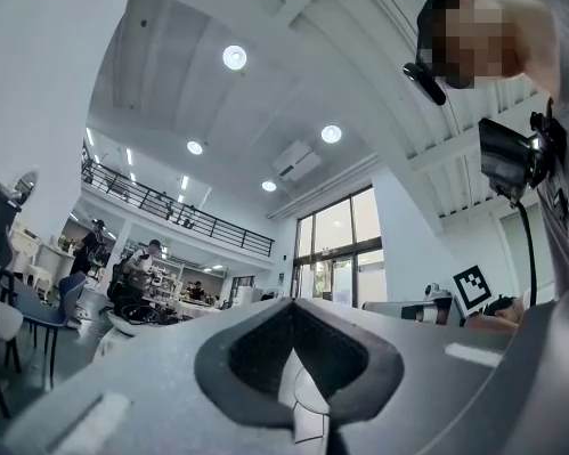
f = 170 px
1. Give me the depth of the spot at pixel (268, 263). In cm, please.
678.5 centimetres
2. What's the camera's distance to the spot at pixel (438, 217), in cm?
248.6 centimetres
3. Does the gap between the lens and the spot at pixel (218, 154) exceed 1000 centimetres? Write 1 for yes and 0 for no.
0
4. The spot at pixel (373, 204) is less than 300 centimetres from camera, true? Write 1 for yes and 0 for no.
0
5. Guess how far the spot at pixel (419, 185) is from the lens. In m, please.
1.750 metres
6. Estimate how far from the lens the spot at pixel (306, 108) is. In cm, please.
419.2 centimetres
